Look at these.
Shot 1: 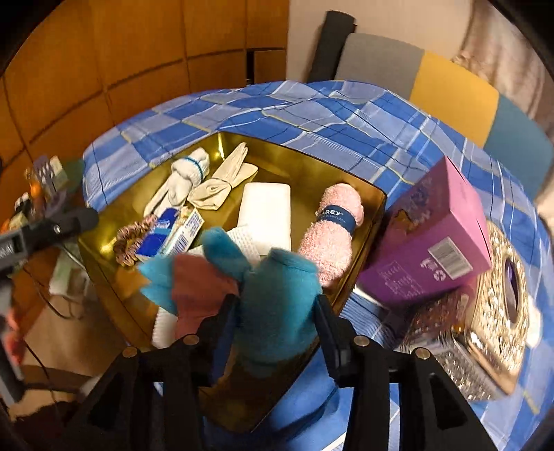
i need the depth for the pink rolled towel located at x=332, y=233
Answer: 19.6 cm
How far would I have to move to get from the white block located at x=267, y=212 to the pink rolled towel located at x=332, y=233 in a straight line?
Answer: 7.7 cm
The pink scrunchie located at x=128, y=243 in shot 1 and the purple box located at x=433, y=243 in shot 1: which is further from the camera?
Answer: the pink scrunchie
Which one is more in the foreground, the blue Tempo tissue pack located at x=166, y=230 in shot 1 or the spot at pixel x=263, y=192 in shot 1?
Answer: the blue Tempo tissue pack located at x=166, y=230 in shot 1
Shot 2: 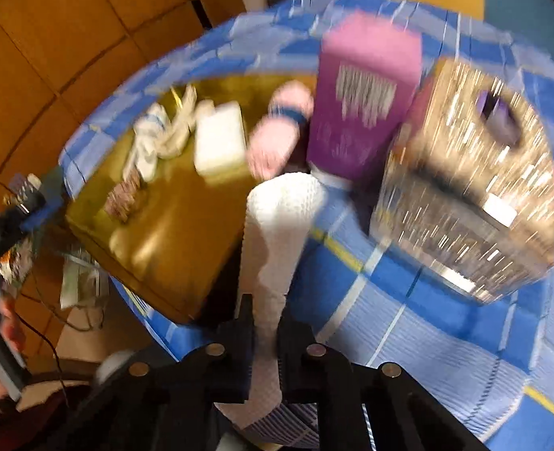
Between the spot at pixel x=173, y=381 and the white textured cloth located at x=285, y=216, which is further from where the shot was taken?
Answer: the white textured cloth located at x=285, y=216
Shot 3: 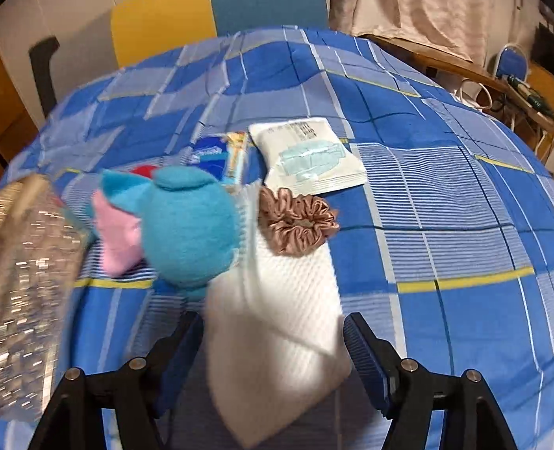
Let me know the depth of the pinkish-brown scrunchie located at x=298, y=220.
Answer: 14.4 cm
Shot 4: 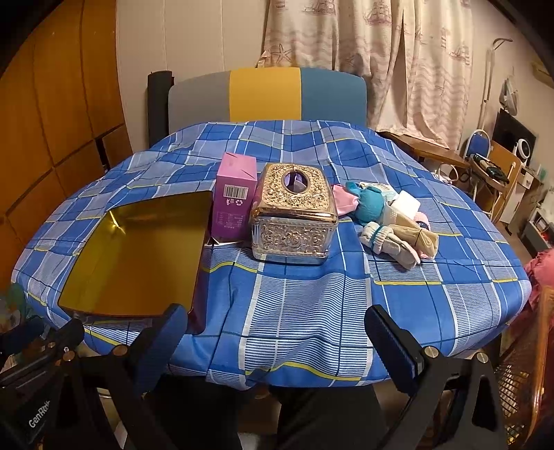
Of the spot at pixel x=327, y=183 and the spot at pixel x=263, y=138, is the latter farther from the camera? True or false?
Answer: true
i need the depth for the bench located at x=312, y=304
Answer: 26.3 cm
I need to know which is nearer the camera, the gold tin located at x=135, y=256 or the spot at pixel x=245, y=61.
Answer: the gold tin located at x=135, y=256
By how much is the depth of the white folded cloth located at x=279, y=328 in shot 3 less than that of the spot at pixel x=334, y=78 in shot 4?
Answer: 74.5 cm
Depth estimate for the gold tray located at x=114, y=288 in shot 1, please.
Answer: 19.4 cm
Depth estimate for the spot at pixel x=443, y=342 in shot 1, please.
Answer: 9.7 cm
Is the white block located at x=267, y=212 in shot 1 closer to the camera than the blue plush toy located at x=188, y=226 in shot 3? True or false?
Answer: false
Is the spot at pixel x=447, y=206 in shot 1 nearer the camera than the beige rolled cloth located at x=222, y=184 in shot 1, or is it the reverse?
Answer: the spot at pixel x=447, y=206 in shot 1
